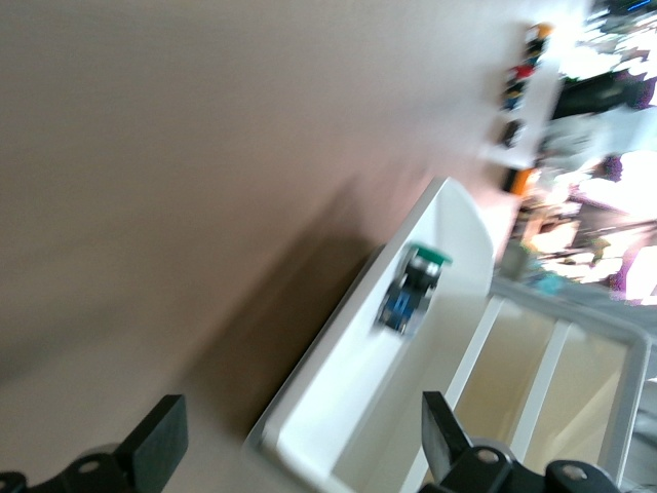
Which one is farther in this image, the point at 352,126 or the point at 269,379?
the point at 269,379

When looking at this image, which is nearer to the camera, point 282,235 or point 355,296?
point 355,296

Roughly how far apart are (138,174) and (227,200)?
67 millimetres

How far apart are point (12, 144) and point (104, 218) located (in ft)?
0.17

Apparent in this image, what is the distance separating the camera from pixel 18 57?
0.15 meters

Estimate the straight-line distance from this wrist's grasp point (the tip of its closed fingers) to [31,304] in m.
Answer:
0.14

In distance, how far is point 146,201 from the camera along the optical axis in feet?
0.71

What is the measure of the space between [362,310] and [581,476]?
0.21m

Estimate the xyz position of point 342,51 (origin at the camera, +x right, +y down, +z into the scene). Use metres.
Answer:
(0.008, -0.156, 0.311)

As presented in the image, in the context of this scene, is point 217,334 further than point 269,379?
No

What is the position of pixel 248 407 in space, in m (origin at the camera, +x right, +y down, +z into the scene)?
(-0.081, 0.152, 0.386)

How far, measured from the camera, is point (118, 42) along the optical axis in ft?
0.58

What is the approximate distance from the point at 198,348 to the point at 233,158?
0.14 metres

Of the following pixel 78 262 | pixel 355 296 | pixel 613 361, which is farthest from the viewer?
pixel 613 361

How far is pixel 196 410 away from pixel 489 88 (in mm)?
657

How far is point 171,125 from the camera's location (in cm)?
21.3

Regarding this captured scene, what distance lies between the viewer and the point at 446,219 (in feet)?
1.30

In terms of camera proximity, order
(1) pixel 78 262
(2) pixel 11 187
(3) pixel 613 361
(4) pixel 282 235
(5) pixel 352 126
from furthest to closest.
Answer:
(3) pixel 613 361 > (5) pixel 352 126 > (4) pixel 282 235 > (1) pixel 78 262 > (2) pixel 11 187

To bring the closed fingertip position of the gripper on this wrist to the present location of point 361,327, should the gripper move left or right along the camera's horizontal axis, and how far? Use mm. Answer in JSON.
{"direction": "right", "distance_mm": 35}

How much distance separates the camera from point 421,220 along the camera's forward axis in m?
0.34

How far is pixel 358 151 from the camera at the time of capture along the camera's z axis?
1.266ft

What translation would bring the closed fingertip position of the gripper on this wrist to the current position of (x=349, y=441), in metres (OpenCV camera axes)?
(0.028, 0.127, 0.230)

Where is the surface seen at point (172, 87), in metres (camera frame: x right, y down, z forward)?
(-0.083, -0.085, 0.206)

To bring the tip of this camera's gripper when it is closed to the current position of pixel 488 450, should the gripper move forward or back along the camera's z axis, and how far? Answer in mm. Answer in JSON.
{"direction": "back", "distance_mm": 58}

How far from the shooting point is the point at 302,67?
281 mm

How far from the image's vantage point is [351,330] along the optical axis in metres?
0.30

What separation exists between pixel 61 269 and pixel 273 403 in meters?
0.28
